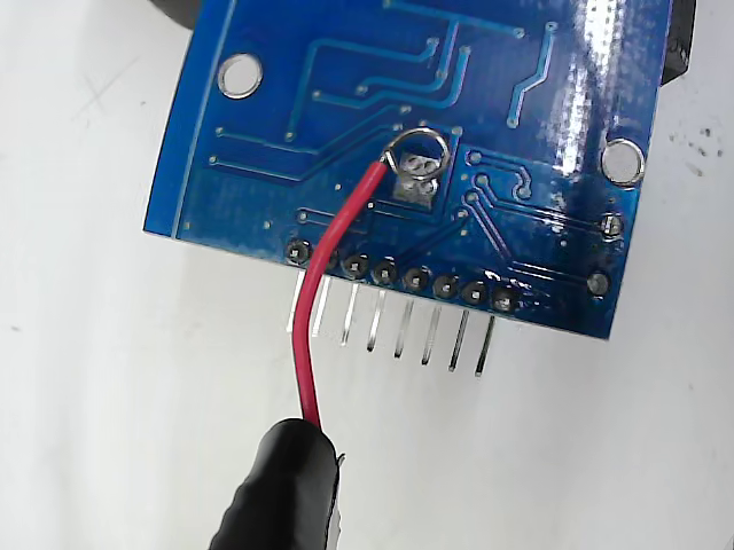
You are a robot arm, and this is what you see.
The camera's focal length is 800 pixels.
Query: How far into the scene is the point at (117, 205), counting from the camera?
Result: 0.223 metres
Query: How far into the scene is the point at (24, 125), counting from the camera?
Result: 0.224 metres
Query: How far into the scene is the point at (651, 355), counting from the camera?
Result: 0.215 metres
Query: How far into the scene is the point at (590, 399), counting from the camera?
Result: 0.217 metres
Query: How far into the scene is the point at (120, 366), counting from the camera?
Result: 0.226 metres
